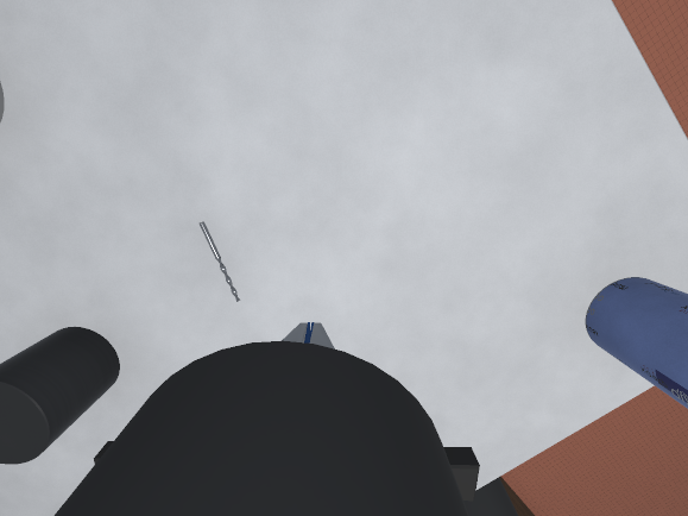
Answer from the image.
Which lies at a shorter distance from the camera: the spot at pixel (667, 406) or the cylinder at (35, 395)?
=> The cylinder at (35, 395).
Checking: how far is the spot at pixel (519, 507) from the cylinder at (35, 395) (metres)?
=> Approximately 1.491 m.
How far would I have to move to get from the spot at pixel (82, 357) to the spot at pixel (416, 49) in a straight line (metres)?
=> Approximately 0.275 m.
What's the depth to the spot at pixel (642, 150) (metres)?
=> Approximately 0.210 m.
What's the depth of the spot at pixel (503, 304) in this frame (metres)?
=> Approximately 0.235 m.
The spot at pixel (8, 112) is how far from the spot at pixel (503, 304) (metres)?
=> Approximately 0.330 m.
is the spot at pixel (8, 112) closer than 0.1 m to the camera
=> No.
